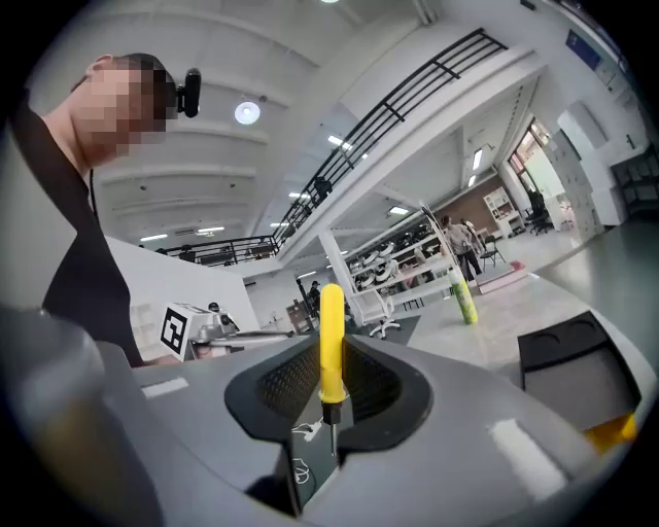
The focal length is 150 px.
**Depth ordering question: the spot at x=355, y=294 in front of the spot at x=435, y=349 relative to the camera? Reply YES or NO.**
NO

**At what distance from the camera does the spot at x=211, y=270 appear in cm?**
259

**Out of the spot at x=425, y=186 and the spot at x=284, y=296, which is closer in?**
spot at x=425, y=186

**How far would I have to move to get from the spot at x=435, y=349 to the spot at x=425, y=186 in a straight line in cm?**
499

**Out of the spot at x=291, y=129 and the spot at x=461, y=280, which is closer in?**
spot at x=461, y=280

